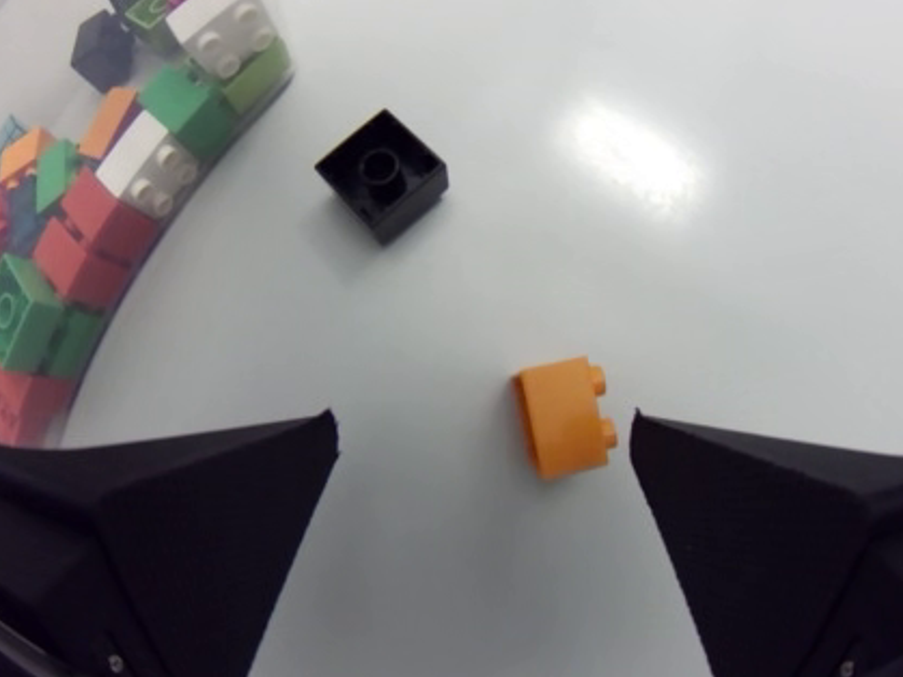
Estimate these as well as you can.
what is distance of the orange brick at pixel 567,417 to the camera
[a] 275 mm
[b] 128 mm

b

Check the length of the orange brick at pixel 567,417.
[a] 31 mm
[b] 17 mm
[c] 9 mm

a

Please give distance of the black brick at pixel 384,173 from the orange brick at pixel 567,417.
[a] 51 mm
[b] 201 mm
[c] 400 mm
[d] 101 mm

d

For the orange brick at pixel 567,417, is its width over 50 mm?
[a] Yes
[b] No

b

